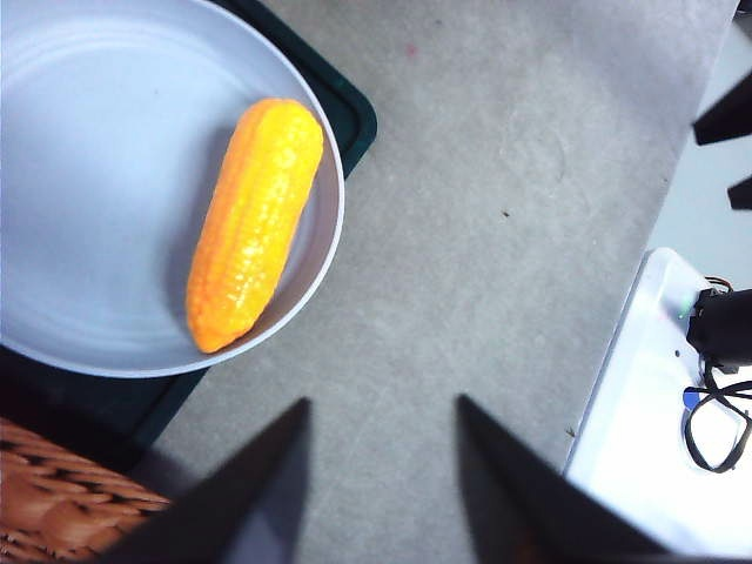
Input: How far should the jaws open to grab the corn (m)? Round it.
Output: 0.04 m
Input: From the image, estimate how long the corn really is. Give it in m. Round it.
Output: 0.14 m
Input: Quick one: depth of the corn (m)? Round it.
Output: 0.26 m
